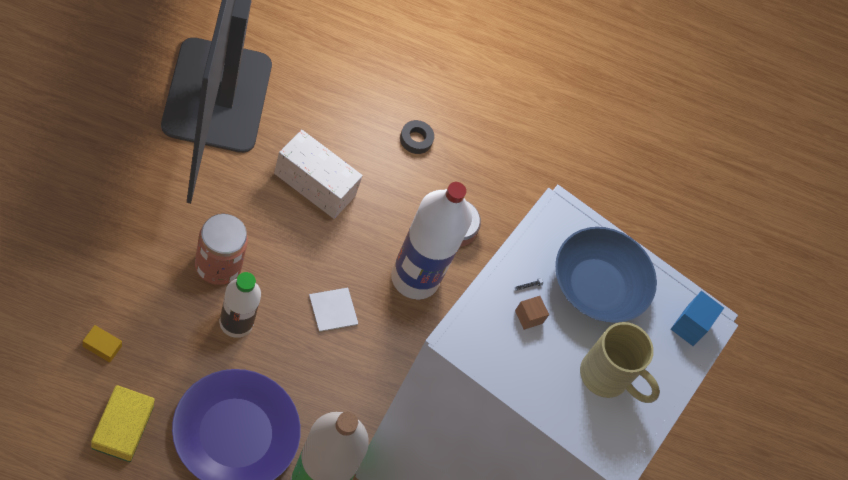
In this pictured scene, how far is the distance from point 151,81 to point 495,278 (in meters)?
0.947

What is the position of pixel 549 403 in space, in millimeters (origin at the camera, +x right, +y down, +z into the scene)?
(160, 208, 1737)

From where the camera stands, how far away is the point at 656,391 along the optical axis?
5.580ft

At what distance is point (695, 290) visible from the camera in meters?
1.863

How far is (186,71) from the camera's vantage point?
2.481 m

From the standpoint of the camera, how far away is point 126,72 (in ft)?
8.086

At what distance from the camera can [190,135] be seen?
95.32 inches

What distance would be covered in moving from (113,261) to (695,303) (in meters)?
1.009

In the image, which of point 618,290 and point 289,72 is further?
point 289,72

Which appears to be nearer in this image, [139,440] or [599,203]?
[139,440]

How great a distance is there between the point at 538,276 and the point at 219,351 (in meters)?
0.670

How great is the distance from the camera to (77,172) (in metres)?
2.351

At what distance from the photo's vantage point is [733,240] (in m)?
2.581

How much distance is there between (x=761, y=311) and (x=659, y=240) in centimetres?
22.7

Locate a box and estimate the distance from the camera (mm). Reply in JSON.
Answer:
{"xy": [317, 174], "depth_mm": 2364}

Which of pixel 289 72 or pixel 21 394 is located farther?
pixel 289 72

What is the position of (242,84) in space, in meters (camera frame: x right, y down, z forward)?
(-0.331, -0.284, 2.494)

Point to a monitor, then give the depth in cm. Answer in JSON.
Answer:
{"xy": [232, 94], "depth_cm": 242.6}

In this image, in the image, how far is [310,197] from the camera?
7.918 feet
